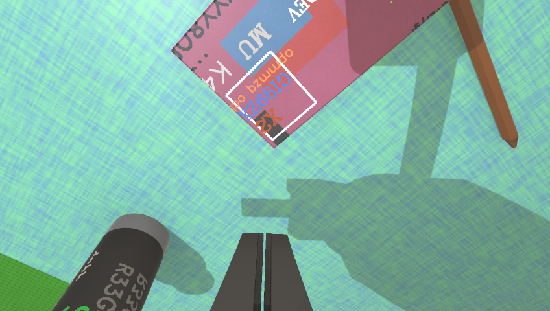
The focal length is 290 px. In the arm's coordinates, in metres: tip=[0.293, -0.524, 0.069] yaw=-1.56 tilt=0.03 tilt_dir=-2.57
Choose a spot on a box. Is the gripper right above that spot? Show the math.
Box: pixel (293, 53)
Where the gripper would land: (265, 164)
Gap right in the picture ≈ 0.009 m
Gap up in the picture ≈ 0.078 m
Picture right, in the arm's axes = (cos(yaw), sin(yaw)) = (cos(-1.56), sin(-1.56)) = (0.011, -1.000)
Picture up, in the arm's axes = (-sin(yaw), cos(yaw)) = (1.000, 0.011)
Move = gap right · picture right + gap up · picture up = 0.009 · (0.011, -1.000) + 0.078 · (1.000, 0.011) = (0.078, -0.008) m
Target = tip + move = (0.293, -0.524) + (0.078, -0.008) = (0.371, -0.532) m
Length of the move = √(0.078² + (-0.008)²) = 0.078 m
Lined up (within 0.02 m)? 0.078 ≥ 0.02, so no
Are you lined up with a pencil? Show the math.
Pencil: pixel (484, 69)
Where the gripper would land: (265, 164)
Gap right in the picture ≈ 0.116 m
Gap up in the picture ≈ 0.069 m
Picture right, in the arm's axes = (cos(yaw), sin(yaw)) = (cos(-1.56), sin(-1.56)) = (0.011, -1.000)
Picture up, in the arm's axes = (-sin(yaw), cos(yaw)) = (1.000, 0.011)
Move = gap right · picture right + gap up · picture up = 0.116 · (0.011, -1.000) + 0.069 · (1.000, 0.011) = (0.070, -0.115) m
Target = tip + move = (0.293, -0.524) + (0.070, -0.115) = (0.363, -0.639) m
Length of the move = √(0.070² + (-0.115)²) = 0.135 m
Lined up (within 0.02 m)? 0.135 ≥ 0.02, so no
